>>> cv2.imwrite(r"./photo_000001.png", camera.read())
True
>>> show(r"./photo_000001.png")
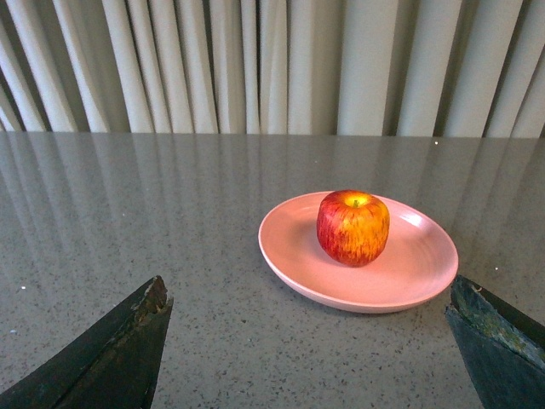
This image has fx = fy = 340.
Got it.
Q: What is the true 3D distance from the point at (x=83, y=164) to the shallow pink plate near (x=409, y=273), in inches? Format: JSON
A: {"result_in": 21.8}
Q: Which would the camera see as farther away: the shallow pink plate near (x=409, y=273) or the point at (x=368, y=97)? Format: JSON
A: {"result": "point at (x=368, y=97)"}
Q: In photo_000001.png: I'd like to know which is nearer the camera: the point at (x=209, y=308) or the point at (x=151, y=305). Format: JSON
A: {"result": "point at (x=151, y=305)"}
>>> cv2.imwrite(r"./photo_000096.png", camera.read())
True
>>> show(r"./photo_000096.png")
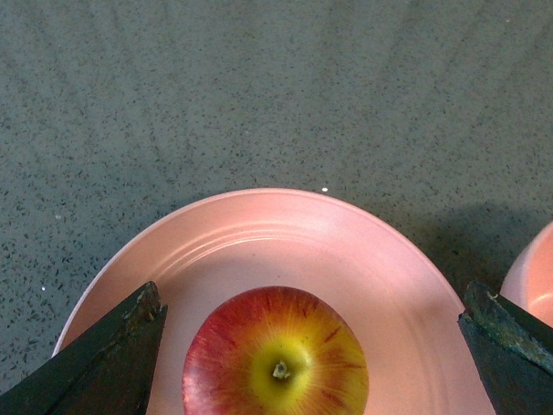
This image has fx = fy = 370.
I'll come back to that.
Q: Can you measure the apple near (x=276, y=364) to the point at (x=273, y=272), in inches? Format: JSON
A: {"result_in": 3.3}
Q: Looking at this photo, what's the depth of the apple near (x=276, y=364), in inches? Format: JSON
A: {"result_in": 4.8}
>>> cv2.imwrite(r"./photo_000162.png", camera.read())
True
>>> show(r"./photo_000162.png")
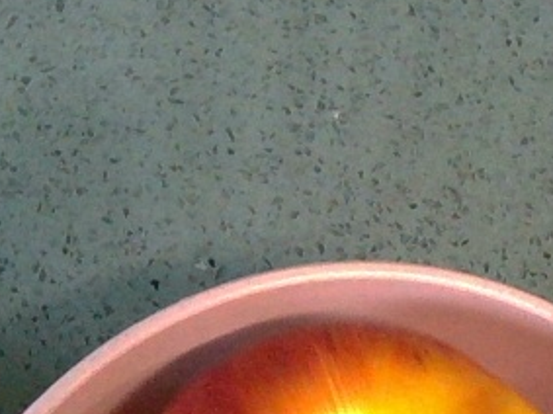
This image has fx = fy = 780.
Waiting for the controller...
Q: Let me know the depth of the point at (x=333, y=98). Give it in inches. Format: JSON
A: {"result_in": 8.6}
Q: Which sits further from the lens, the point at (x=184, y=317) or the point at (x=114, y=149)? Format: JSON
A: {"result": "point at (x=114, y=149)"}
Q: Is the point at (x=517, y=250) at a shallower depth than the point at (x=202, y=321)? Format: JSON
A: {"result": false}
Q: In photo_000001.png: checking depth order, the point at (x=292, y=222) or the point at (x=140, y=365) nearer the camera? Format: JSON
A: {"result": "point at (x=140, y=365)"}
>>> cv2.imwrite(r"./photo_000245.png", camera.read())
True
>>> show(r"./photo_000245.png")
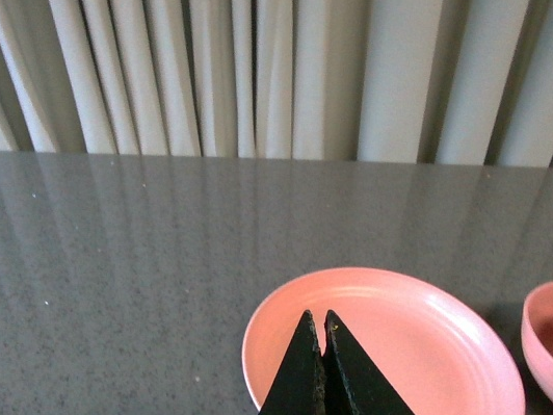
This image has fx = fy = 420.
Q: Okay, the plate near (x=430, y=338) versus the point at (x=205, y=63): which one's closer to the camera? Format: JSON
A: {"result": "plate near (x=430, y=338)"}
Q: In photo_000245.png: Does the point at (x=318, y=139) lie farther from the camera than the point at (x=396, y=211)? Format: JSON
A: {"result": true}
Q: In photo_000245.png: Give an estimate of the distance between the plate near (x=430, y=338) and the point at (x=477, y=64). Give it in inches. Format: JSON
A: {"result_in": 17.2}
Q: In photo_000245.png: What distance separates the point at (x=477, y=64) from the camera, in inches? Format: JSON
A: {"result_in": 23.6}
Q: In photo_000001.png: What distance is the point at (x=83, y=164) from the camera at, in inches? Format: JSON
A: {"result_in": 23.3}
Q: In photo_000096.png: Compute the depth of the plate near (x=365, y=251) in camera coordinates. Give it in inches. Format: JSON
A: {"result_in": 8.1}
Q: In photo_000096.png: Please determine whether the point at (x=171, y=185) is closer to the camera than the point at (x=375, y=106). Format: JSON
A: {"result": true}
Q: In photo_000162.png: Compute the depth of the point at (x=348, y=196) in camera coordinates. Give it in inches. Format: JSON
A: {"result_in": 7.9}
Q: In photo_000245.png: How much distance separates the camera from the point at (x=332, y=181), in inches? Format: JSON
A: {"result_in": 24.8}
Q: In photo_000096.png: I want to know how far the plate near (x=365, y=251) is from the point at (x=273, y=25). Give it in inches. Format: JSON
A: {"result_in": 9.6}
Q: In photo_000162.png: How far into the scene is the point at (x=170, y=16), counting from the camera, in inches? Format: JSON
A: {"result_in": 9.0}
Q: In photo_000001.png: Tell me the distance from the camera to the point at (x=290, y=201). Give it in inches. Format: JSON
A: {"result_in": 16.1}
